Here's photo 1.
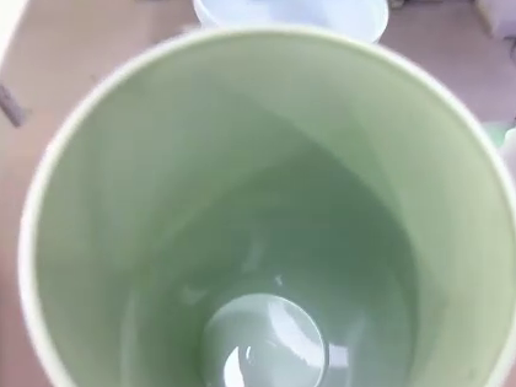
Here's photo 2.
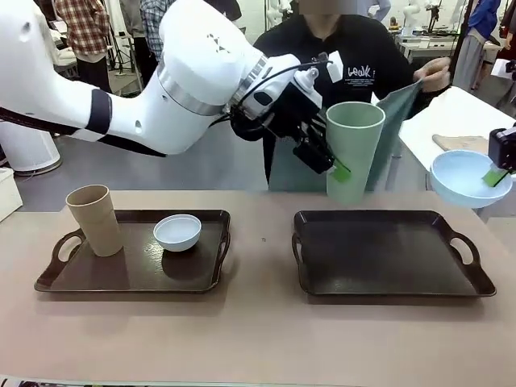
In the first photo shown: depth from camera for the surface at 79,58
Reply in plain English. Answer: Roughly 2.11 metres.
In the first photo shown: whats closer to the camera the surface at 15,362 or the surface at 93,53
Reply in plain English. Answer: The surface at 15,362 is in front.
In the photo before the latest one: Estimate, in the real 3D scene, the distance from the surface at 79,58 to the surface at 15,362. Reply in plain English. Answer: Close to 2.00 metres.
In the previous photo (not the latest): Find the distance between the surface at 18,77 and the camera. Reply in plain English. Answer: It's about 2.10 metres away.
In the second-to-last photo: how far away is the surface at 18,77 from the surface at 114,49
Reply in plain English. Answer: About 0.56 metres.
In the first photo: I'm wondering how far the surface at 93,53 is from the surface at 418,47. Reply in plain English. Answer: Around 1.58 metres.
